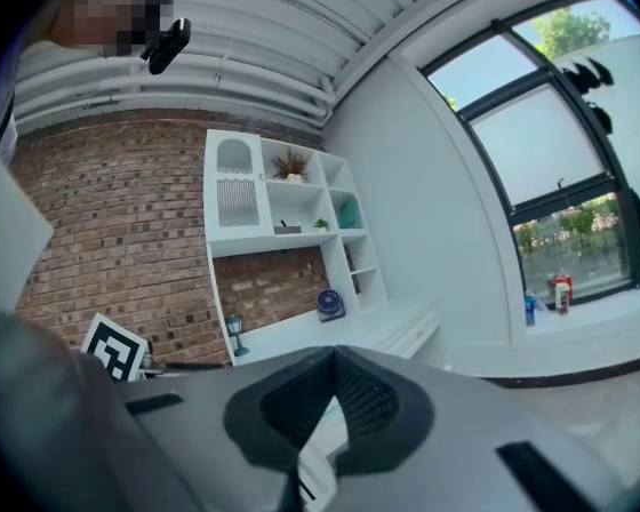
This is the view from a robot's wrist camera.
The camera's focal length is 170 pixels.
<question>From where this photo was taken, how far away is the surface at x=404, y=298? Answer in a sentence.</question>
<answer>The distance from the camera to the surface at x=404, y=298 is 1.052 m.</answer>
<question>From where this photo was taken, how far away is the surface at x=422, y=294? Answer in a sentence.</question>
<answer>The distance from the camera to the surface at x=422, y=294 is 1.010 m.</answer>
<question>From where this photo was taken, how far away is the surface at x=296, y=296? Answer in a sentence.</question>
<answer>The distance from the camera to the surface at x=296, y=296 is 1.120 m.</answer>
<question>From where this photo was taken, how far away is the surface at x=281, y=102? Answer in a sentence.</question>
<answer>The distance from the camera to the surface at x=281, y=102 is 1.155 m.</answer>
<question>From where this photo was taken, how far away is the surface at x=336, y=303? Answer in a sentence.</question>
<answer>The distance from the camera to the surface at x=336, y=303 is 1.005 m.</answer>
